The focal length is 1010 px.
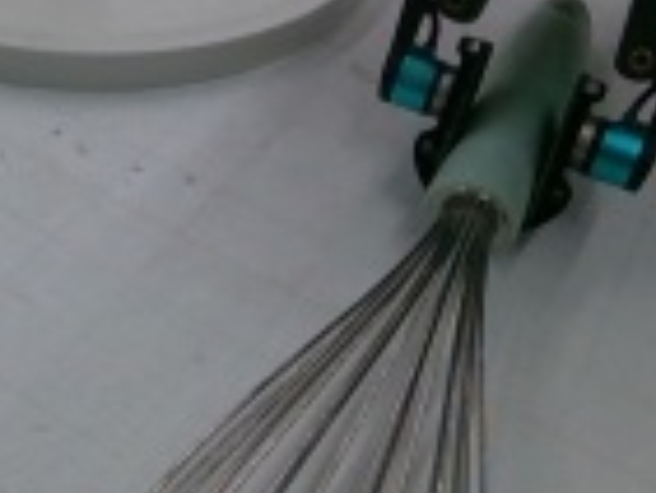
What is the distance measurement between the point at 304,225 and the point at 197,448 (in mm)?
72

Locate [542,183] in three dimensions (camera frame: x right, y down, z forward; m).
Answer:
(0.052, -0.016, 0.262)

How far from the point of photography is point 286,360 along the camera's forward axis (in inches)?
8.92

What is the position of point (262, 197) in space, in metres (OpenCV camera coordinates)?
(-0.017, -0.013, 0.262)

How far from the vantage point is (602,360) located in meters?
0.245

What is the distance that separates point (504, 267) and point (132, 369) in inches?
3.85

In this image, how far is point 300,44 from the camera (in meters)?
0.310

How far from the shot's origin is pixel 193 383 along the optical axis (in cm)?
21.7

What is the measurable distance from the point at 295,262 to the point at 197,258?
24mm

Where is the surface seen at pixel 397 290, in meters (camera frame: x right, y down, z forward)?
(0.015, 0.010, 0.242)

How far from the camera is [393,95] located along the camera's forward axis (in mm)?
260

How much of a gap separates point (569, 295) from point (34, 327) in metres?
0.128

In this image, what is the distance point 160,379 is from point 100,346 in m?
0.016

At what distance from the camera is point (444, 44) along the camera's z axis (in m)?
0.325

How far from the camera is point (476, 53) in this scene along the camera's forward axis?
0.829 feet

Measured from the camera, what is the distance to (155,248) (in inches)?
9.52

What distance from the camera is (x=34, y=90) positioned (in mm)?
275
